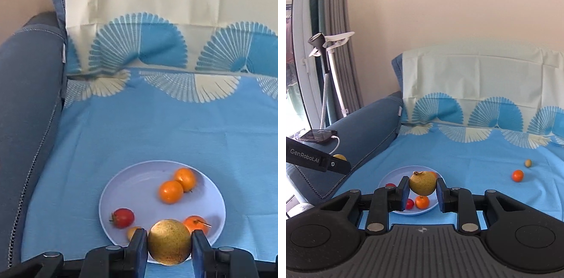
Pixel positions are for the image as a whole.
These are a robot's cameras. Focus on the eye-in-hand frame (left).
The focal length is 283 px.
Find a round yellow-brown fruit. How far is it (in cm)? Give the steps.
Position in the image: (169, 246)
Endpoints: (169, 219), (169, 265)
Apparent span = 265 - 219 = 46 px
Real span ~ 2.3 cm
Distance from the camera = focal length * real span / apparent span = 283 * 2.3 / 46 = 14.2 cm
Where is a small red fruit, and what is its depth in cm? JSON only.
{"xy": [122, 218], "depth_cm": 39.7}
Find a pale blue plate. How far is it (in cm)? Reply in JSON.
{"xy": [118, 195], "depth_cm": 44.1}
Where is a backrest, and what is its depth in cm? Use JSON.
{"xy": [217, 9], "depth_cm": 61.4}
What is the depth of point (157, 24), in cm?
62.0
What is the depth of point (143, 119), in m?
0.590
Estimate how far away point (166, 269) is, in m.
0.369
